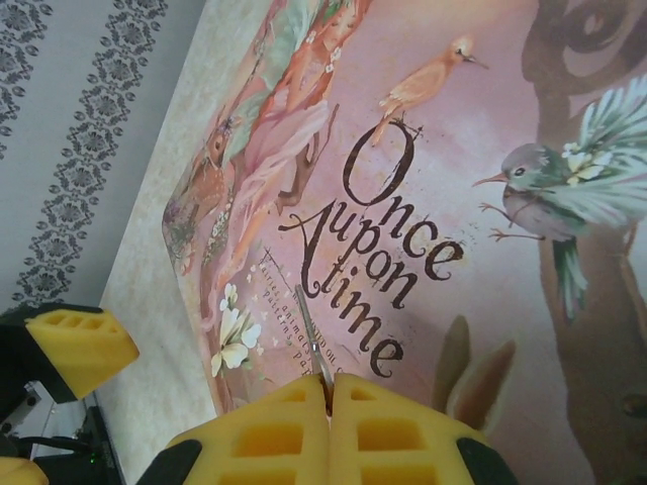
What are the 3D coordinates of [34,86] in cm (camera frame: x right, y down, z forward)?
(-41.4, -23.0, 56.3)

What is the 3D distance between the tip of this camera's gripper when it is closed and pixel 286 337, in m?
0.040

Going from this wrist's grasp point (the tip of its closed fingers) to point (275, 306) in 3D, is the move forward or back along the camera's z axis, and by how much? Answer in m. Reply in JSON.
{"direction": "forward", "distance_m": 0.047}

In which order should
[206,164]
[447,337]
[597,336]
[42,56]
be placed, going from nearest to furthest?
[597,336] < [447,337] < [206,164] < [42,56]

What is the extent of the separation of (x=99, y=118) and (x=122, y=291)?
0.283 metres

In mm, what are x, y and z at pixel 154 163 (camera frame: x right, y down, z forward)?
(-251, -124, 585)

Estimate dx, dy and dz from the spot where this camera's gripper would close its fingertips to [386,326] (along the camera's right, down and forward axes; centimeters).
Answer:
(1.6, -1.5, 0.9)

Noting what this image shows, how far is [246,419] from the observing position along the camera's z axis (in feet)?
0.232

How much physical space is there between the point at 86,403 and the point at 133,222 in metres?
0.258

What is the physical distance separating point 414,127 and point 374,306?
5.1 centimetres

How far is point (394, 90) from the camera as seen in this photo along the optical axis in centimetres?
12.1

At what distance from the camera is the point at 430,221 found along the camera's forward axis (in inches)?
3.94

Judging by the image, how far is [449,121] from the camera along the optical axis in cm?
10.3

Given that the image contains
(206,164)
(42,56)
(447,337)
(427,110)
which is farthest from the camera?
(42,56)

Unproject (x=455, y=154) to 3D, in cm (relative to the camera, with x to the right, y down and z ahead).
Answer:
(3.3, -2.3, 9.9)

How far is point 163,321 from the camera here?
0.418 meters

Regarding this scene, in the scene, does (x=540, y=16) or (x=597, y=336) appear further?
(x=540, y=16)

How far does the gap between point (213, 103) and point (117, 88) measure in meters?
0.264

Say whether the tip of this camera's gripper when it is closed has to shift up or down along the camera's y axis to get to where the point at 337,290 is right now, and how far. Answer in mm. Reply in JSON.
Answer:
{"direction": "up", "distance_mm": 22}

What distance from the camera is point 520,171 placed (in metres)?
0.085

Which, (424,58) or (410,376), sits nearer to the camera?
(410,376)

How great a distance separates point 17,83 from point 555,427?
2.373 feet

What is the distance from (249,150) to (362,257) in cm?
9.4

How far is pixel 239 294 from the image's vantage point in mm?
160

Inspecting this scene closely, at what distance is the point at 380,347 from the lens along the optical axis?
10.2 cm

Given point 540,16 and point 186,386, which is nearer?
point 540,16

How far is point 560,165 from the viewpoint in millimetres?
79
